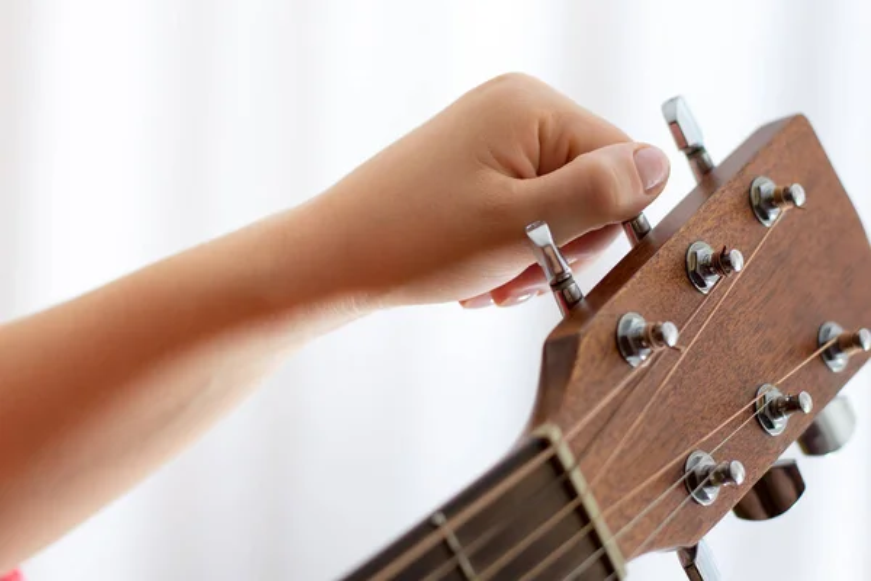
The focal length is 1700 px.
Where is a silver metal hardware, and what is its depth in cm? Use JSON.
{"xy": [555, 267], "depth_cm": 54.3}
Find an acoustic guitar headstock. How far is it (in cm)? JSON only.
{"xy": [712, 342], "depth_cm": 57.9}
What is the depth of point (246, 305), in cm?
60.7
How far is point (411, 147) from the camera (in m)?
0.595
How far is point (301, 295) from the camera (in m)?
0.606
